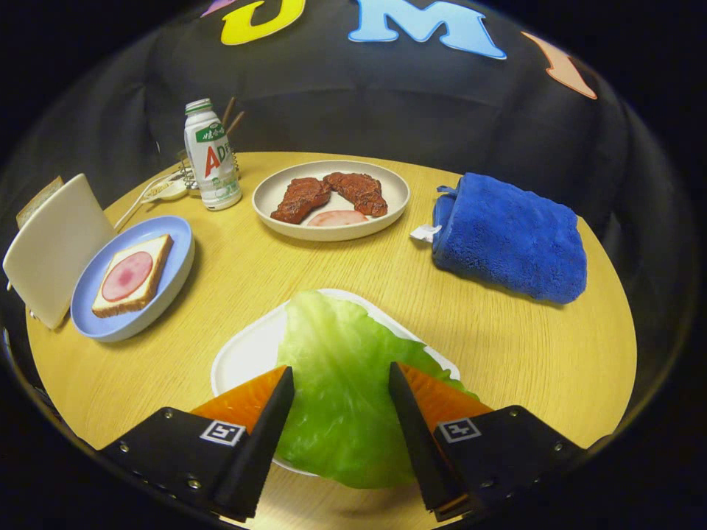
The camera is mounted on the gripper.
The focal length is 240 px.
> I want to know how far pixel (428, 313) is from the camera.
7.7 inches.
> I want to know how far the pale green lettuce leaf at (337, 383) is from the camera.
5.2 inches.
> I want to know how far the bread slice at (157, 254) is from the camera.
8.3 inches.
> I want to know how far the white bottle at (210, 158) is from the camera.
10.4 inches.
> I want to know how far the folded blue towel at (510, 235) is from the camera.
7.8 inches.
